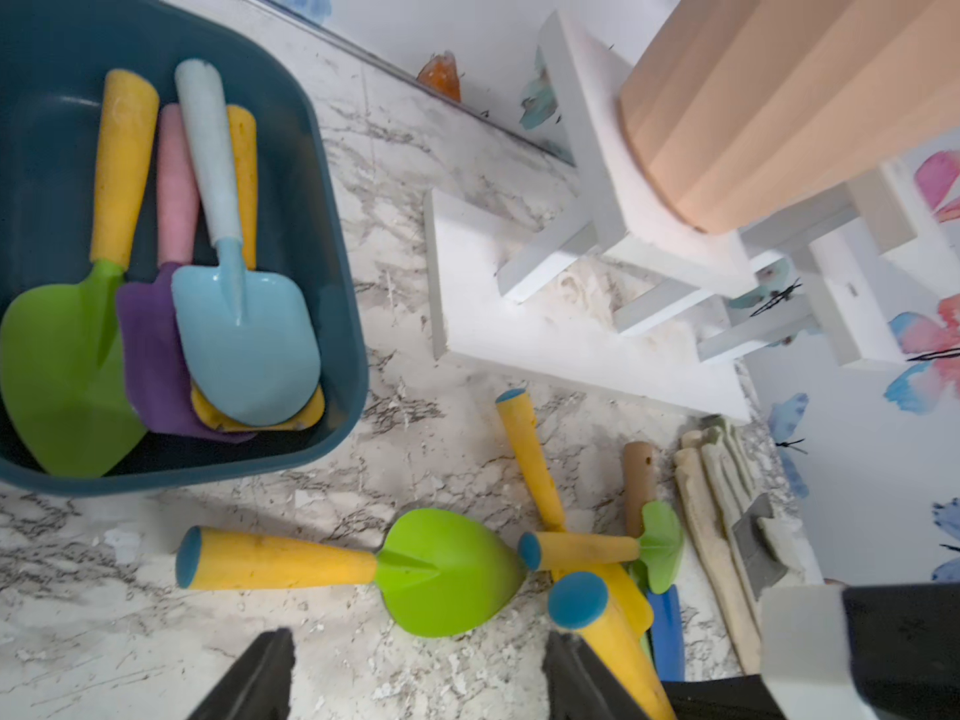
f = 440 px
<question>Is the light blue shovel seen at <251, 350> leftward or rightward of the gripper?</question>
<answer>left</answer>
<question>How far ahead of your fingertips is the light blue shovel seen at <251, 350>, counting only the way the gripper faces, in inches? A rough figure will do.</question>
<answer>roughly 7 inches</answer>
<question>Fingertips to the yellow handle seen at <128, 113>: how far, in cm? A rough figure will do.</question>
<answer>roughly 29 centimeters</answer>
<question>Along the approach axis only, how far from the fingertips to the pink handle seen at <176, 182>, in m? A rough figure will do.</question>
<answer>roughly 0.22 meters</answer>
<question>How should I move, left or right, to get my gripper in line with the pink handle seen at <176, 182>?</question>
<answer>left</answer>
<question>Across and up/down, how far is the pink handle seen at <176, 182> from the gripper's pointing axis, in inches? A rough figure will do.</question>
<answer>left: 5 inches; up: 3 inches</answer>
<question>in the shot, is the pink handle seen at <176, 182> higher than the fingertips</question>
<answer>yes</answer>
